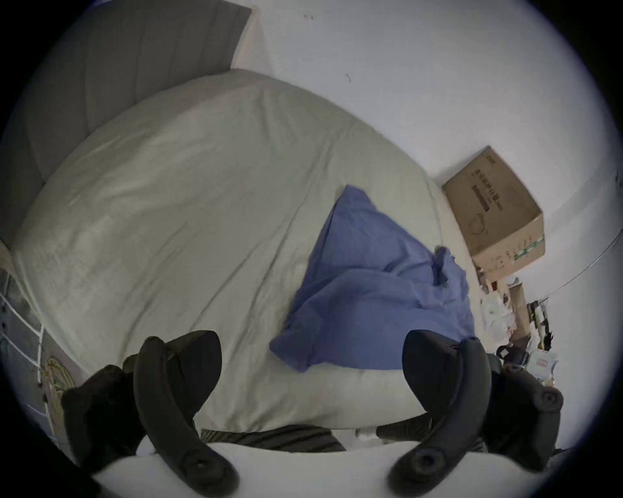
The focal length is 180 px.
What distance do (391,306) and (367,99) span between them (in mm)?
991

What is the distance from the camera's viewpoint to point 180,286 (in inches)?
6.66

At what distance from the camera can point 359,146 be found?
0.570 m

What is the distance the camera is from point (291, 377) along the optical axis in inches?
7.11

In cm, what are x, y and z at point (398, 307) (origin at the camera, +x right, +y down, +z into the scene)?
(15.7, 10.5, 30.1)

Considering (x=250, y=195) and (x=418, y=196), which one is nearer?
(x=250, y=195)

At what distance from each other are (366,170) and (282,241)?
0.376 m

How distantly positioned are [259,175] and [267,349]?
0.266 meters

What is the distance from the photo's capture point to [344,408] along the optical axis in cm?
18.4

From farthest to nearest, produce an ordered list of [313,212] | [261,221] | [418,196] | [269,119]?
1. [418,196]
2. [269,119]
3. [313,212]
4. [261,221]

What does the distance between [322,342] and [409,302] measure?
0.209 metres

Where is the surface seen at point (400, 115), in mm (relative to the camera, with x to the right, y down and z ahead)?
(483, -731, 756)

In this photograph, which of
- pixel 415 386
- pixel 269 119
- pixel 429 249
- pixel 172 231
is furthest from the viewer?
pixel 429 249

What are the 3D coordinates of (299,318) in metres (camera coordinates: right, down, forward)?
(-0.015, 0.085, 0.217)

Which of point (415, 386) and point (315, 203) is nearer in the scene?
point (415, 386)

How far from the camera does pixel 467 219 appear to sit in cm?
81.6

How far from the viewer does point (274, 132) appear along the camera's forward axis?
378 mm

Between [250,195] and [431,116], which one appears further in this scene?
[431,116]

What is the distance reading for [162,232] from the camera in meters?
0.180

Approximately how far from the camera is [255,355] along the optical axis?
176 mm

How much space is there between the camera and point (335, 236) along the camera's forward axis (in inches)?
12.01

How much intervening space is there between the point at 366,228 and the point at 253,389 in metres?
0.328

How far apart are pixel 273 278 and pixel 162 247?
146mm
